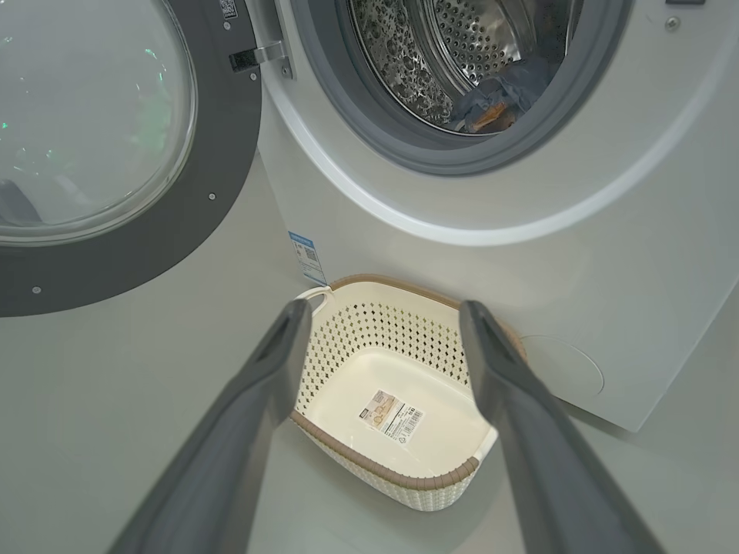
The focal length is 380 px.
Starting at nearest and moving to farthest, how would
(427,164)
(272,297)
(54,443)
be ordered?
(427,164) → (54,443) → (272,297)

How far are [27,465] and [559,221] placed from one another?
2.421 ft

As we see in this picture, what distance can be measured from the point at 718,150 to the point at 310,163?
1.313ft

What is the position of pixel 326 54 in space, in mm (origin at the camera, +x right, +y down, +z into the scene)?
(-48, -241, 406)

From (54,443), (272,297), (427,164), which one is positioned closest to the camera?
(427,164)

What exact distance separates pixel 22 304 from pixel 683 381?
2.599 feet

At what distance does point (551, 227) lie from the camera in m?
0.346

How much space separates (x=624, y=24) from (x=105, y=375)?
2.581 feet

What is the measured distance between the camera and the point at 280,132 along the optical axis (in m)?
0.491

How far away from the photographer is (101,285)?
41.2 centimetres

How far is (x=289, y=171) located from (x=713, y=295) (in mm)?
480

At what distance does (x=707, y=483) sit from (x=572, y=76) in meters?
0.462

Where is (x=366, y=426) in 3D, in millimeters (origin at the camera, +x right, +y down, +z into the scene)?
(-6, 203, 512)

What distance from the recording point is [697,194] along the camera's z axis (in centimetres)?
26.0

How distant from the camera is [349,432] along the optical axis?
508 mm

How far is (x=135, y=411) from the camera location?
56.0 centimetres

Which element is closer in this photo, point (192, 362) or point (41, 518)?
point (41, 518)

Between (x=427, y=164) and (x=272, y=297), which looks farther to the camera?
(x=272, y=297)

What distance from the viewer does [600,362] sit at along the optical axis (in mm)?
403

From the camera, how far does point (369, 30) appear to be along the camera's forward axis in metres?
0.564

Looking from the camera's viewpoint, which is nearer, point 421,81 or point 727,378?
point 727,378

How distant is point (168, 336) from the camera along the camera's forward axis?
0.673 meters

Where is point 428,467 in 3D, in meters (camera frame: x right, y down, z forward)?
(0.071, 0.235, 0.465)
